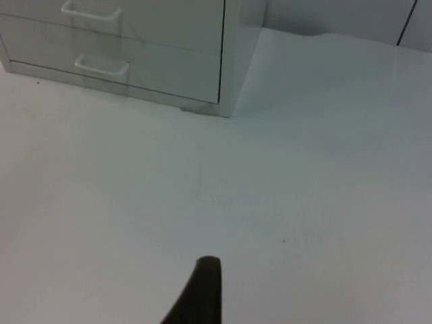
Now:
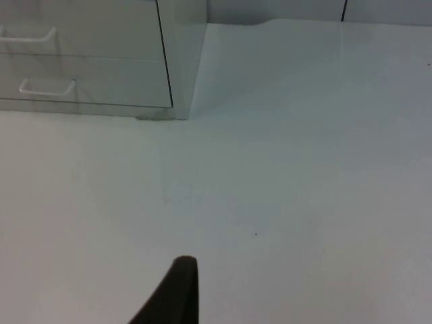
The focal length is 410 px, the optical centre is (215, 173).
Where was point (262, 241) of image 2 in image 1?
[289, 250]
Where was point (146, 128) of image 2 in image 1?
[188, 120]
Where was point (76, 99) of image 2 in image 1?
[127, 81]
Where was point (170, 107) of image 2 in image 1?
[216, 103]
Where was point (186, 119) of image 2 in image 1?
[229, 117]
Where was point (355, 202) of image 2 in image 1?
[388, 226]
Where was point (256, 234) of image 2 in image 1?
[284, 241]
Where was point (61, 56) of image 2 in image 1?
[121, 37]
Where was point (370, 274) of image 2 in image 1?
[394, 301]
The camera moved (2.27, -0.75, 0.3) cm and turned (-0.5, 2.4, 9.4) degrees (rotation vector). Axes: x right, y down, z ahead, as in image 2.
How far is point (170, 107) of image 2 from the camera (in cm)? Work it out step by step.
Match in image 1: (216, 103)
Lens distortion: small
With the camera's turn undone = (216, 103) rotated by (0.5, -2.4, -9.4) degrees = (187, 101)
Disparity in x = 187 - 170 = 17 px
Pixels from centre = 187 - 215 = -28 px
Depth = (focal length × move right - pixels from centre × move ahead) / disparity = (410 × 2.27 - (-28) × 0.3) / 17 = (930.7 - (-8.4)) / 17 = 939.1 / 17 = 55.2 cm
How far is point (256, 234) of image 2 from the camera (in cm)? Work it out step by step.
Match in image 1: (284, 241)
Lens distortion: small
With the camera's turn undone = (284, 241) rotated by (0.5, -2.4, -9.4) degrees = (276, 226)
Disparity in x = 276 - 256 = 20 px
Pixels from centre = 276 - 215 = 61 px
Depth = (focal length × move right - pixels from centre × move ahead) / disparity = (410 × 2.27 - 61 × 0.3) / 20 = (930.7 - 18.3) / 20 = 912.4 / 20 = 45.6 cm
